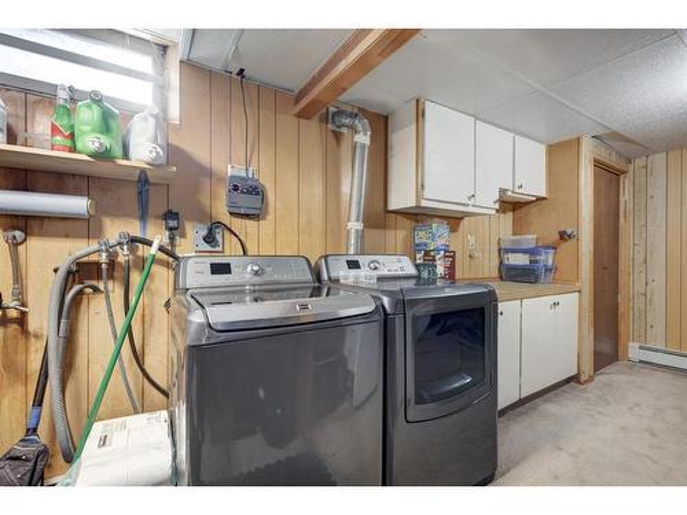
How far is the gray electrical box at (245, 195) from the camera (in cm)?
169.8
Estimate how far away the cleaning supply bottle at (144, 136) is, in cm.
126.8
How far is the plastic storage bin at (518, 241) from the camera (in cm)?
288.5
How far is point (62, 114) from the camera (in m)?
1.174
